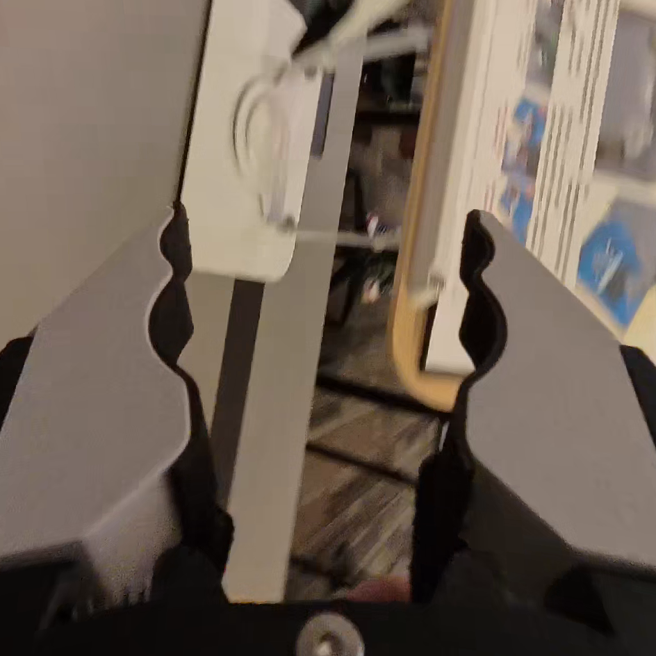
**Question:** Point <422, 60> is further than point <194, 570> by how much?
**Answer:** around 259.9 centimeters

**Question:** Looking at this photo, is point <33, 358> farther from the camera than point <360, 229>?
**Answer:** no

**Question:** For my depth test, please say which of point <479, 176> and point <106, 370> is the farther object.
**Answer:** point <479, 176>

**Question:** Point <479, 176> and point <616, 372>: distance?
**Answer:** around 28.4 centimeters

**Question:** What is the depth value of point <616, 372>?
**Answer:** around 8.6 centimeters

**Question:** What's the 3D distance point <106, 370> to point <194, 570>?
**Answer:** around 3.5 centimeters

